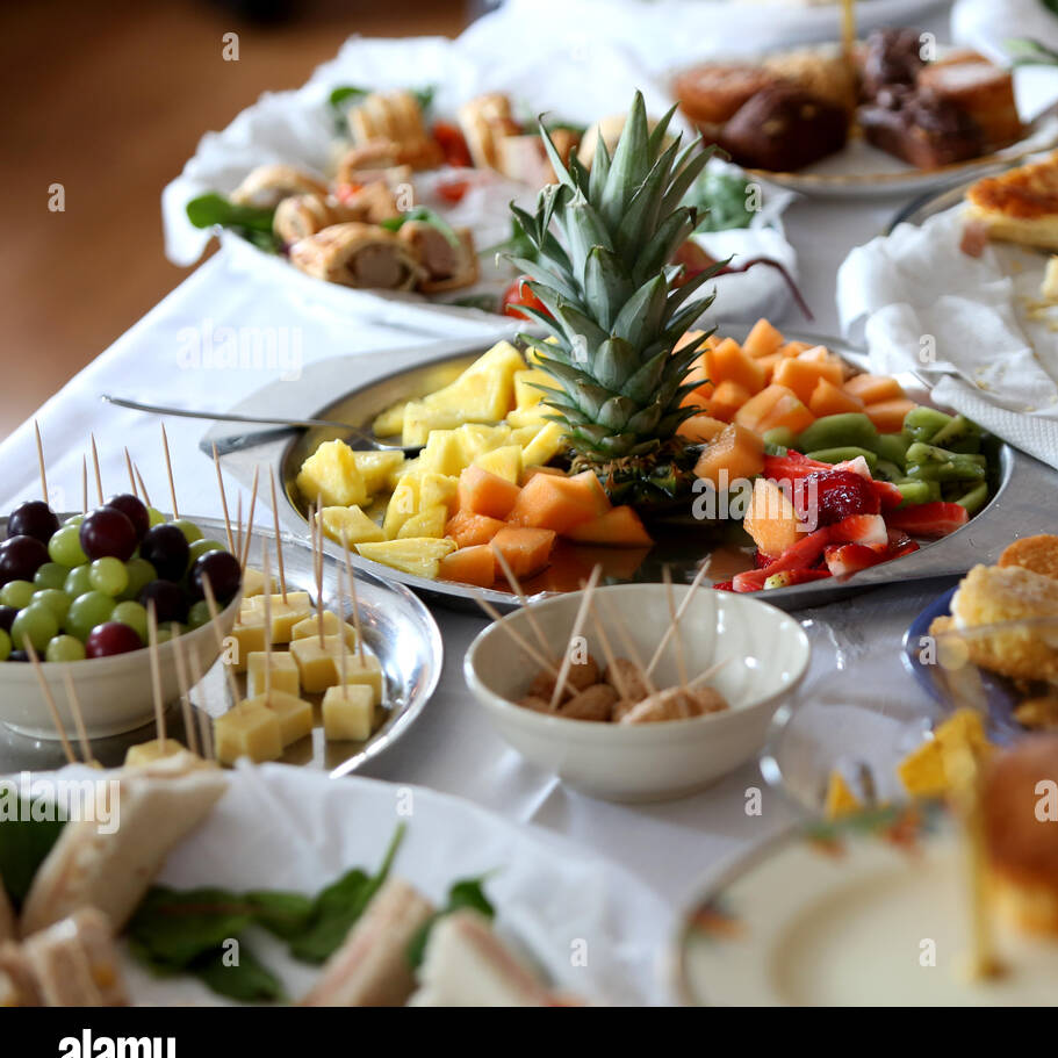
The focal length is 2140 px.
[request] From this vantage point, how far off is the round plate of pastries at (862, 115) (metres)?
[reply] 1.510
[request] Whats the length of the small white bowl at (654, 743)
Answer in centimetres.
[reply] 12.7
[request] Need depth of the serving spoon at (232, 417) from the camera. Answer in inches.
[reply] 42.9
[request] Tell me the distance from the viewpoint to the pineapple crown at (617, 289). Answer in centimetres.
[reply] 99.4
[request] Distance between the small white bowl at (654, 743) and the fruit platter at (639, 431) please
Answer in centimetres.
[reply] 25.9
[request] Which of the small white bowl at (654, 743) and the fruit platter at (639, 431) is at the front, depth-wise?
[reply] small white bowl
